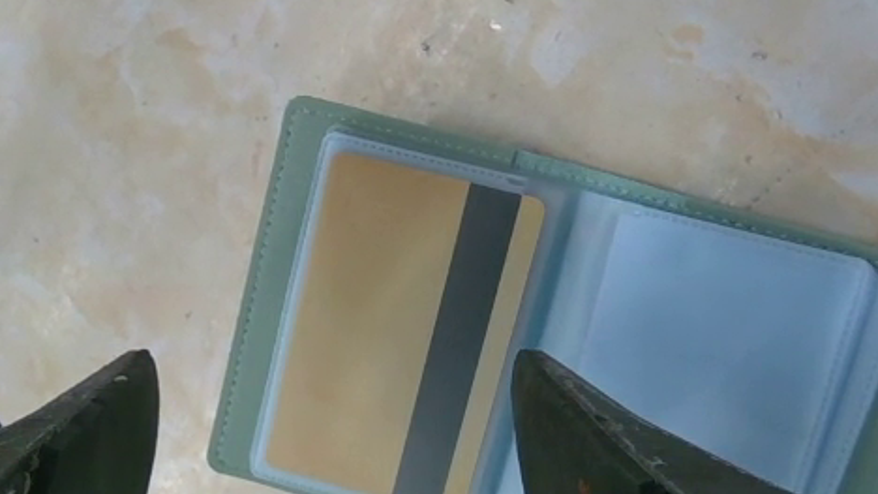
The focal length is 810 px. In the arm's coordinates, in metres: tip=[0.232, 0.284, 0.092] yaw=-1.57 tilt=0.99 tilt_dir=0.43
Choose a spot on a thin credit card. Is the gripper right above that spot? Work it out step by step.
Thin credit card: pixel (419, 248)
Spot straight below the gripper: (472, 337)
Error right in the picture ≈ -0.012 m
Error up in the picture ≈ 0.021 m
Picture right, in the arm's axes = (cos(yaw), sin(yaw)) = (cos(-1.57), sin(-1.57)) = (0.001, -1.000)
Picture up, in the arm's axes = (-sin(yaw), cos(yaw)) = (1.000, 0.001)
Move = error right × picture right + error up × picture up = -0.012 × (0.001, -1.000) + 0.021 × (1.000, 0.001) = (0.021, 0.012) m
Goal = tip + move = (0.232, 0.284) + (0.021, 0.012) = (0.253, 0.296) m
Distance to move = √(0.021² + 0.012²) = 0.024 m
Lined up (within 0.02 m)? 0.024 ≥ 0.02, so no
